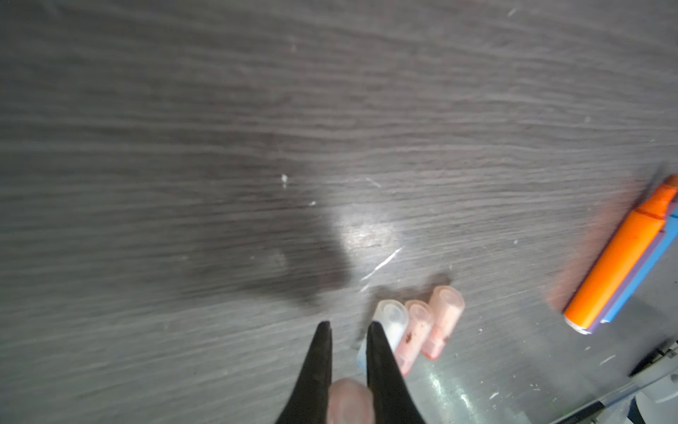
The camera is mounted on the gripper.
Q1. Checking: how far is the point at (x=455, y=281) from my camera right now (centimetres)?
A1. 12.9 cm

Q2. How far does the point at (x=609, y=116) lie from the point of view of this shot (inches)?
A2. 4.4 in

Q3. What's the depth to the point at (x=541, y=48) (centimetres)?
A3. 8.5 cm

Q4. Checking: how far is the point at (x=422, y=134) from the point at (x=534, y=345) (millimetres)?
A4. 240 mm

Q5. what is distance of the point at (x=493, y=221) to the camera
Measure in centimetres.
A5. 11.8 cm

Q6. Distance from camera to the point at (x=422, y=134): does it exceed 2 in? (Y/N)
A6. Y

